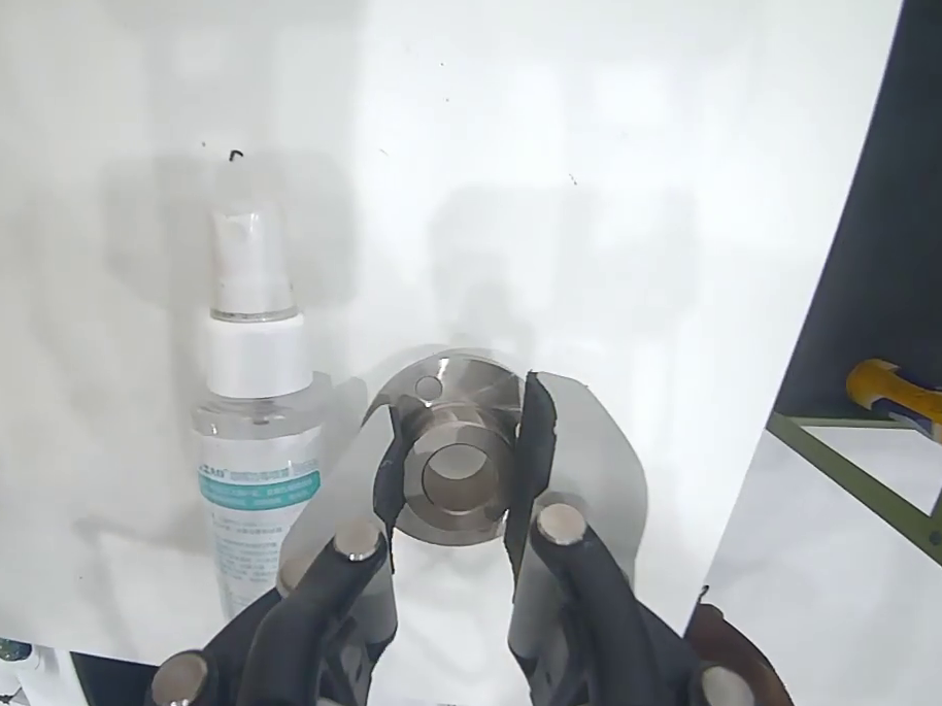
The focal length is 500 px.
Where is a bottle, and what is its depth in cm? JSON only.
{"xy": [261, 415], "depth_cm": 13.4}
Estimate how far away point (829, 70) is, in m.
0.114
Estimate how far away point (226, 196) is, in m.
0.134
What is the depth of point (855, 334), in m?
0.628
